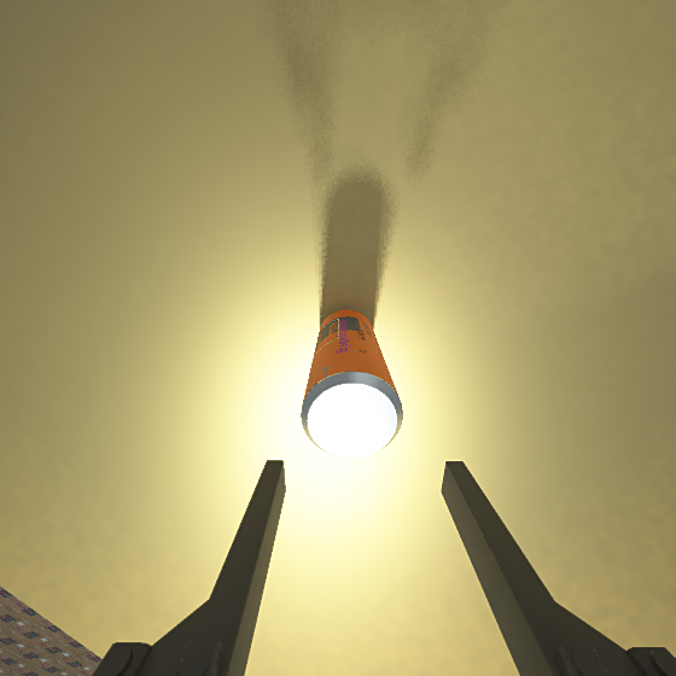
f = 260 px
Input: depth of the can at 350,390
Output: Around 12.4 cm
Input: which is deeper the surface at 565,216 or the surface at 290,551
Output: The surface at 290,551
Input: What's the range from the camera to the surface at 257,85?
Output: Around 19.0 cm
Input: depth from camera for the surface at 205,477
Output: Around 32.2 cm
